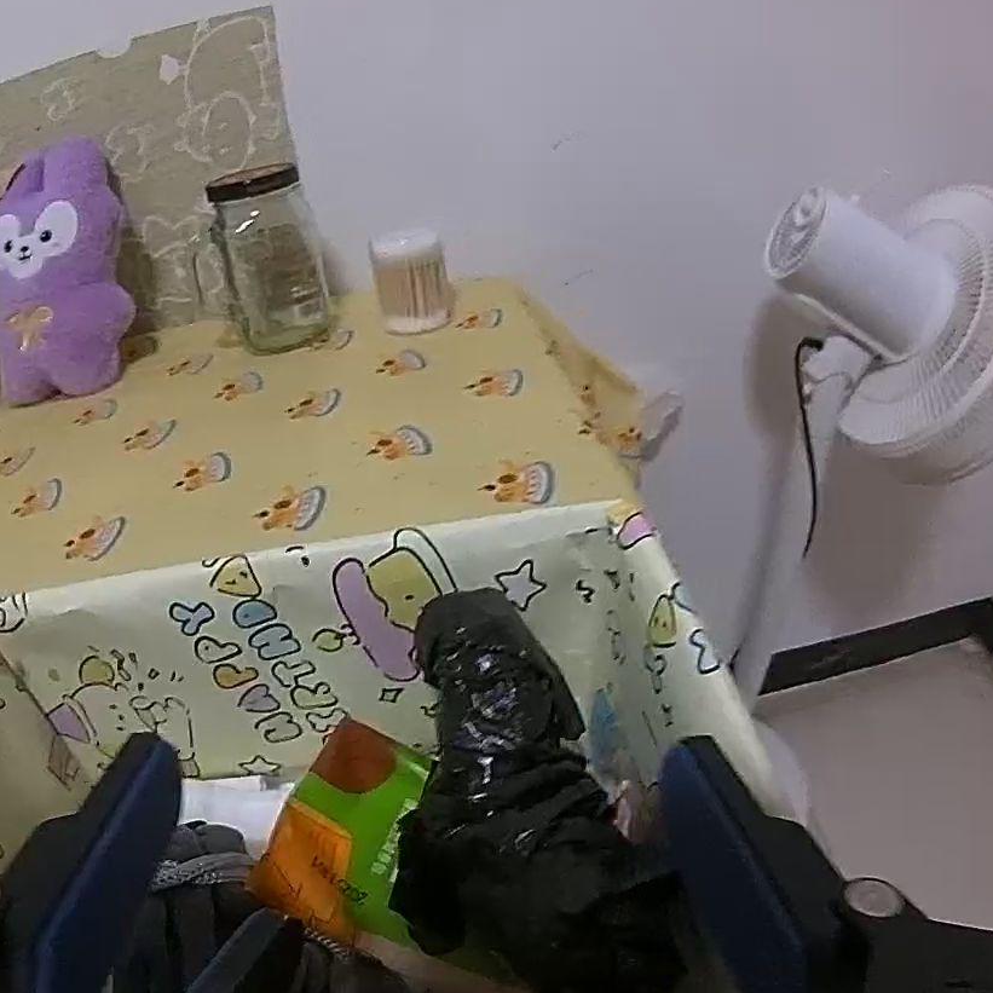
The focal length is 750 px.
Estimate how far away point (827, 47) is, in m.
0.52
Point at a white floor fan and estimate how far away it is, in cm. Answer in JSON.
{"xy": [922, 334], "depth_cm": 50.0}
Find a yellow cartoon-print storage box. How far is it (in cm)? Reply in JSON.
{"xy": [281, 612], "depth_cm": 19.0}
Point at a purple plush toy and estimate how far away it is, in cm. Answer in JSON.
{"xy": [57, 286], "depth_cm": 51.5}
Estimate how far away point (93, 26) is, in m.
0.47
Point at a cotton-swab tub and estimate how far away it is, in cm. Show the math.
Position in the image: (414, 279)
Endpoints: (375, 291), (449, 274)
Apparent span = √((449 − 375)² + (291 − 274)²) = 76 px
Actual span ≈ 5.7 cm
Distance = focal length × actual span ÷ apparent span = 750 × 5.7 ÷ 76 = 56.2 cm
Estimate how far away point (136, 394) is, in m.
0.54
